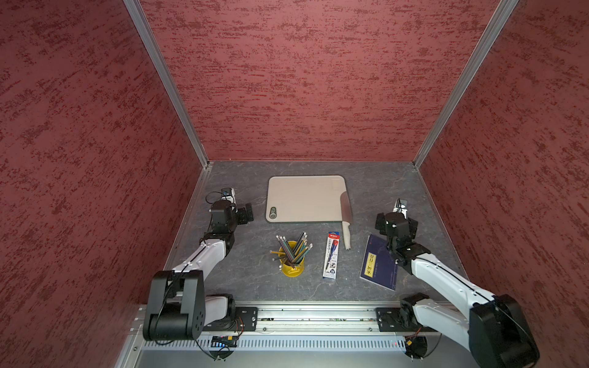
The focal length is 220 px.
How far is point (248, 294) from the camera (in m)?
0.81
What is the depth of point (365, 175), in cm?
118.3
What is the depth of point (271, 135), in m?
1.14
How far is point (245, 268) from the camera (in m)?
0.87
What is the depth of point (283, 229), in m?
0.97
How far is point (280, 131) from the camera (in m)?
1.11
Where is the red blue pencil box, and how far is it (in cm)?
(332, 247), 90.7 cm
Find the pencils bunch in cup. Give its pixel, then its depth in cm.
(292, 258), 81.6 cm
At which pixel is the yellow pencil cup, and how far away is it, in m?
(287, 269), 0.769 m
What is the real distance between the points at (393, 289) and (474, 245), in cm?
37.2
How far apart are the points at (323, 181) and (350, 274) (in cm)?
47.3
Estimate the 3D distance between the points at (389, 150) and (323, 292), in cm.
80.7
